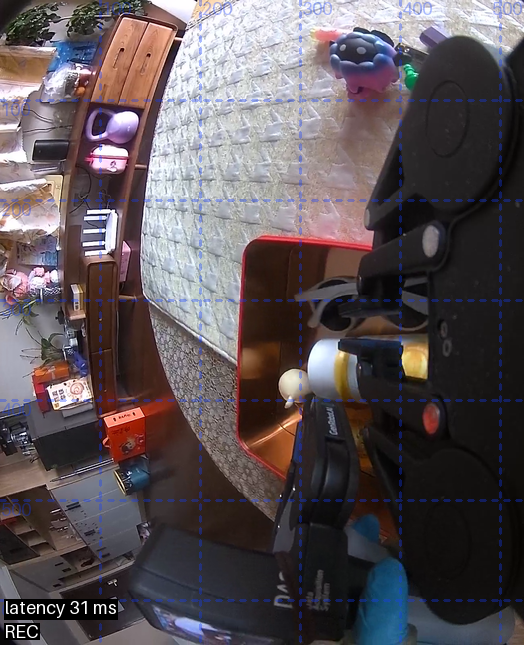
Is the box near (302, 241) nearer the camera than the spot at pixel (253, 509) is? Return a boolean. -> True
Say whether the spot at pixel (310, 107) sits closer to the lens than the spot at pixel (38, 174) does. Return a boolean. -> True
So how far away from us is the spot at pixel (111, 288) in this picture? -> 1.53m
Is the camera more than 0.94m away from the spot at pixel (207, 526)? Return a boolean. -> True
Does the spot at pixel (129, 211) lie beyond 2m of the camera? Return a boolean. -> False
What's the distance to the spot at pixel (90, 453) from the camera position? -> 1.95m
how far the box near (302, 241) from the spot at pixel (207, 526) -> 2.24m
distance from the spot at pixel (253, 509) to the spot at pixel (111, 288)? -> 1.43m
